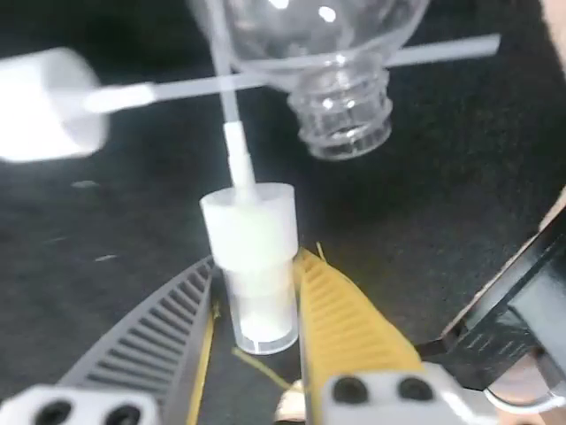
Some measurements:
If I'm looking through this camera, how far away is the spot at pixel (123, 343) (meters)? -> 0.089
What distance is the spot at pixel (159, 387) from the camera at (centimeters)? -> 8.2
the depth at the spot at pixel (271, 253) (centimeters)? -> 11.1
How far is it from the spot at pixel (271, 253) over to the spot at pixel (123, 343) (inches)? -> 1.7
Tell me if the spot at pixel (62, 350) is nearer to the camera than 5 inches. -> No
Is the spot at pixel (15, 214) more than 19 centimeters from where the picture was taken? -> No
